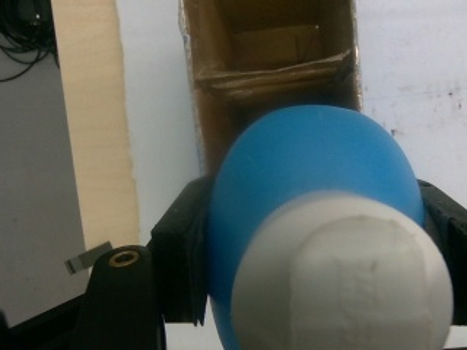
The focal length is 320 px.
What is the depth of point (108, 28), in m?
0.372
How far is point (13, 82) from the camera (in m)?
0.974
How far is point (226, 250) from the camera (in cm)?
7.7
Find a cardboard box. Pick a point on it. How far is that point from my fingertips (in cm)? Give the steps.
Where the fingertips would meet: at (304, 193), depth ≈ 11.2 cm
Cardboard box: at (272, 51), depth ≈ 35.2 cm
Forward = object depth - fingertip depth = 35.2 - 11.2 = 24.0 cm
Right of the fingertips ≈ -1.3 cm
Down from the fingertips ≈ -14.4 cm
Total distance = √(forward² + right² + down²) = √(24.0² + (-1.3)² + (-14.4)²) = 28.0 cm
